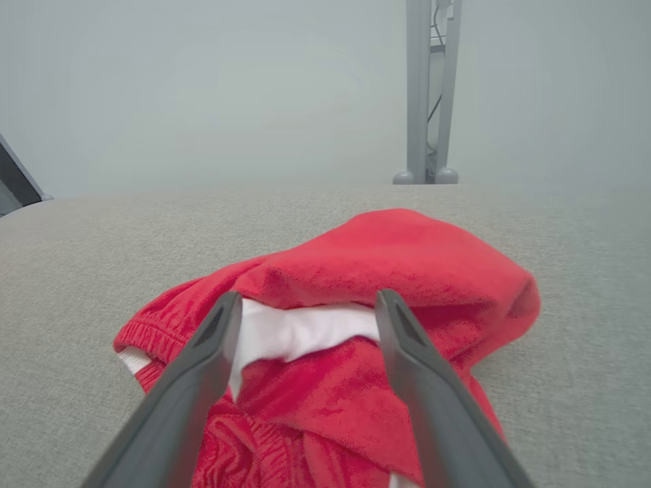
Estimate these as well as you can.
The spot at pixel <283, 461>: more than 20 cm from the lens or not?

no

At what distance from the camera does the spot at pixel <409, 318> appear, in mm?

Estimated at 91 mm.

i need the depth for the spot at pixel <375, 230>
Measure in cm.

Close to 16.1 cm.

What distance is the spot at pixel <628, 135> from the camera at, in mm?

It's about 532 mm away.

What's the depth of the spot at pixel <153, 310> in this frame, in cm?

19.3 cm, roughly.

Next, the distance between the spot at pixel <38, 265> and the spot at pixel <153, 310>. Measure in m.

I get 0.242 m.

